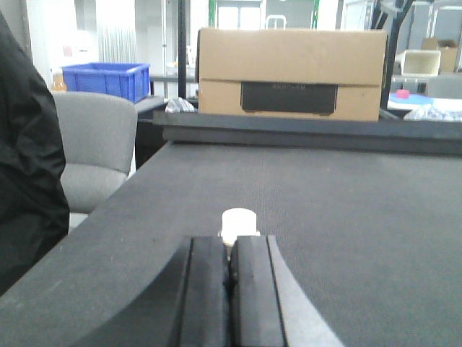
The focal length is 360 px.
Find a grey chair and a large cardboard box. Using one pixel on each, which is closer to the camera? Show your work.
Grey chair: pixel (94, 144), depth ≈ 132.6 cm
Large cardboard box: pixel (289, 72), depth ≈ 104.8 cm
Depths: 104.8 < 132.6
Closer: large cardboard box
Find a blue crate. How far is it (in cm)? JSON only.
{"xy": [107, 79], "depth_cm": 162.3}
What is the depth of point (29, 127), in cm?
64.4
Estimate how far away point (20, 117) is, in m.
0.630
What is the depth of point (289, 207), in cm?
57.3
